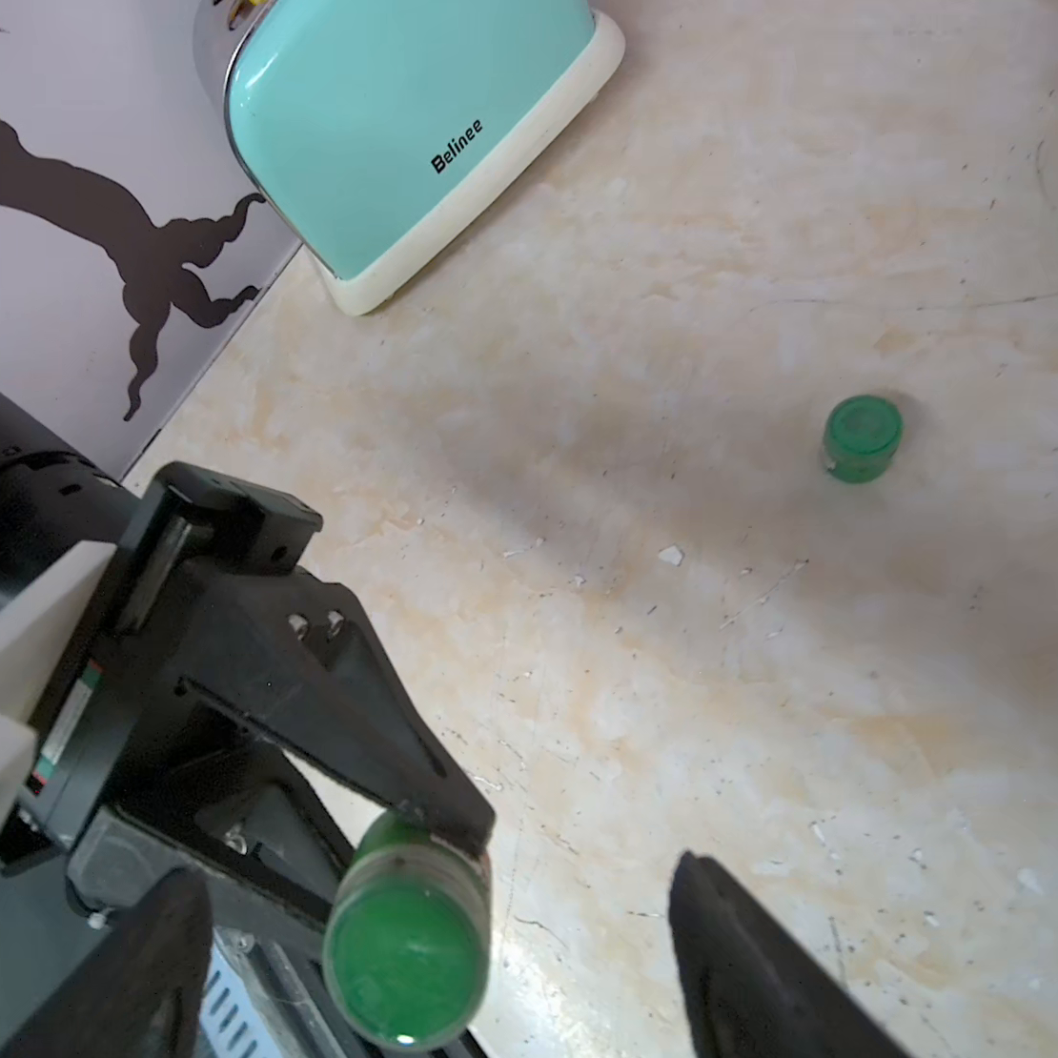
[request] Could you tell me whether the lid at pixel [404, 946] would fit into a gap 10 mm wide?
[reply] no
